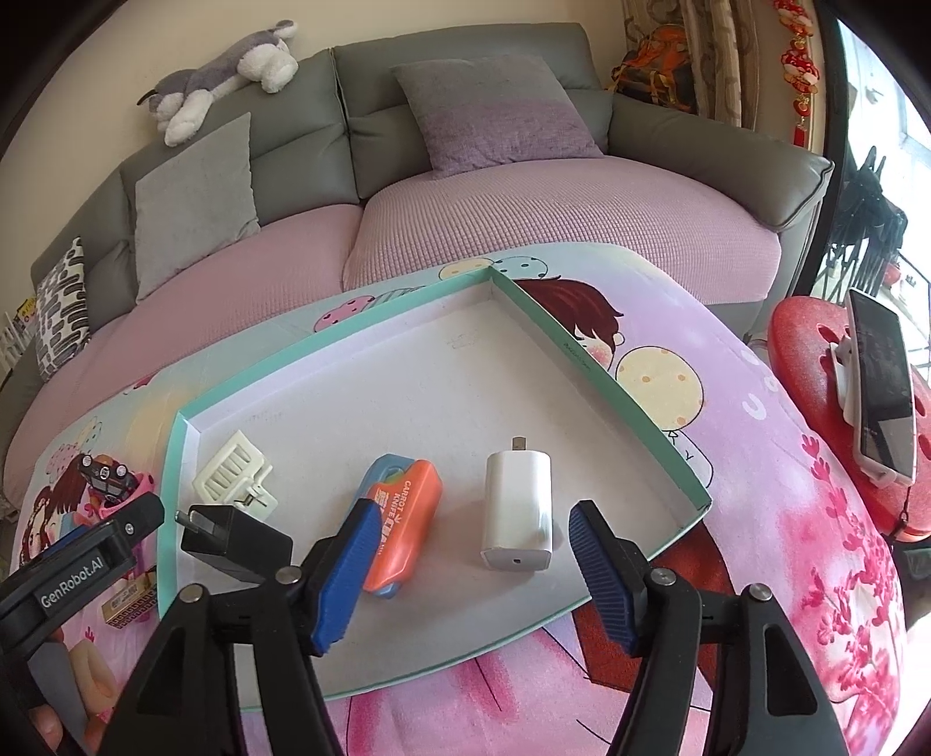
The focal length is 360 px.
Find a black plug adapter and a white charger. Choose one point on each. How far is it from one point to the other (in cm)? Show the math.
Black plug adapter: at (221, 537), depth ≈ 12.7 cm
White charger: at (518, 484), depth ≈ 13.6 cm
Offset across the image ≈ 13.6 cm
Depth offset = 13.6 - 12.7 = 0.9 cm
Distance = √(offset across the image² + depth offset²) = √(13.6² + 0.9²) = 13.6 cm
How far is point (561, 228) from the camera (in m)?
0.413
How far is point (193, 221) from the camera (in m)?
0.554
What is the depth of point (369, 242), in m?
0.475
